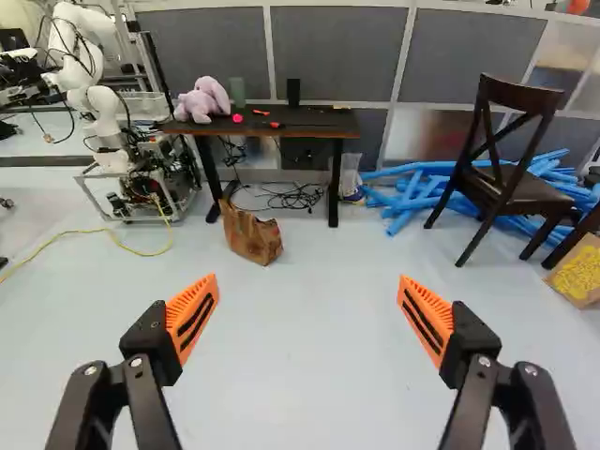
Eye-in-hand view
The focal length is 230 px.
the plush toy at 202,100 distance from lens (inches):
46.0
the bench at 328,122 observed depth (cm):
126.5
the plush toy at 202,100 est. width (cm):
19.2
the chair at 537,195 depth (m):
1.042
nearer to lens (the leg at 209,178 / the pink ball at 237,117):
pink ball
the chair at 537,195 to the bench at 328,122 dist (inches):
43.3
